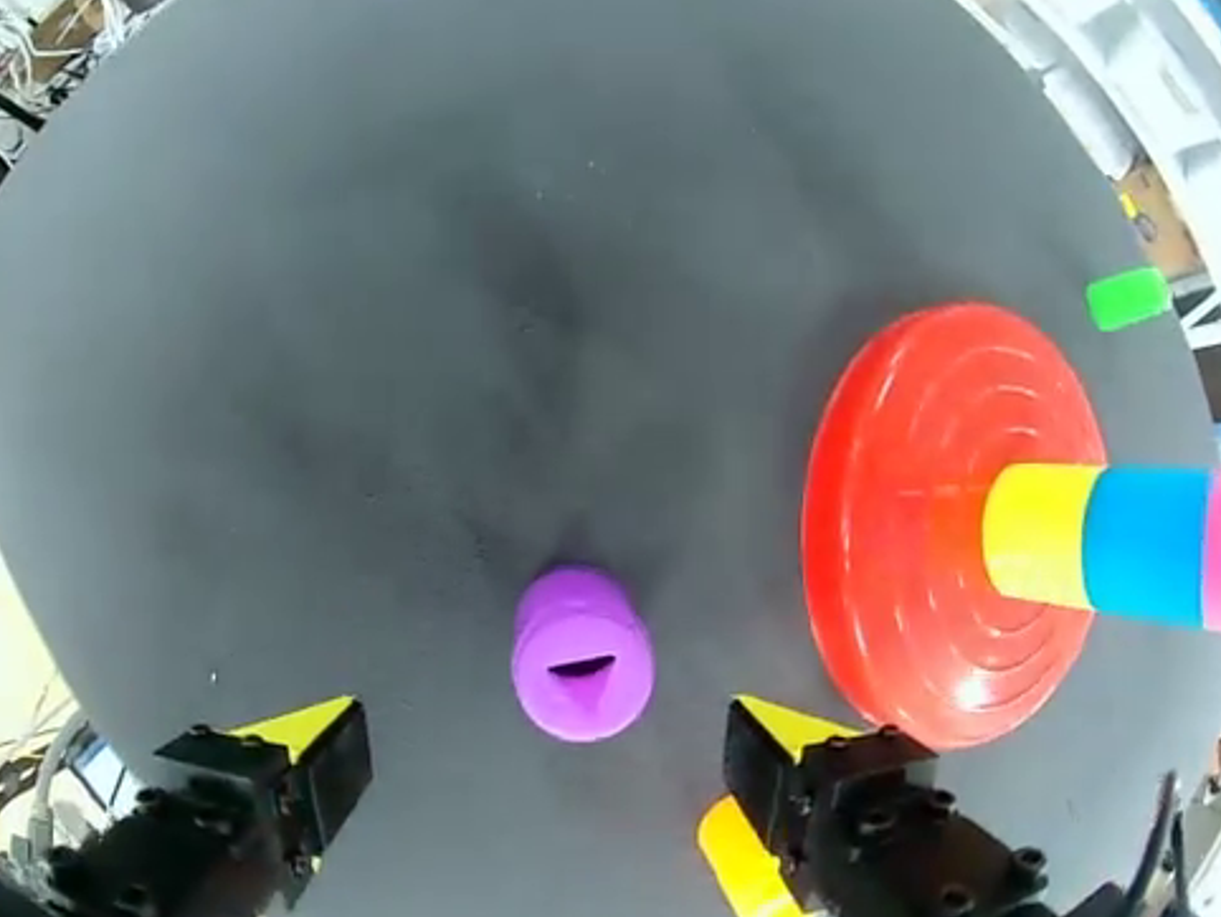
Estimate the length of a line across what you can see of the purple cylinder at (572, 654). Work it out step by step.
True size ~ 2.9 cm
Endpoints: (512, 654), (652, 654)
Apparent size = 652 - 512 = 140 px
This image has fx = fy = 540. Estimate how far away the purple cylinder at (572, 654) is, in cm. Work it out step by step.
Depth = focal length * true size / apparent size = 540 * 2.9 / 140 = 11.2 cm
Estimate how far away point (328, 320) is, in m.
0.154
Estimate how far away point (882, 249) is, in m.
0.156
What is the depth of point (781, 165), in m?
0.154
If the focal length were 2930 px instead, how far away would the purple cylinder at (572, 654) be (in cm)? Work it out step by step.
Depth = focal length * true size / apparent size = 2930 * 2.9 / 140 = 60.7 cm
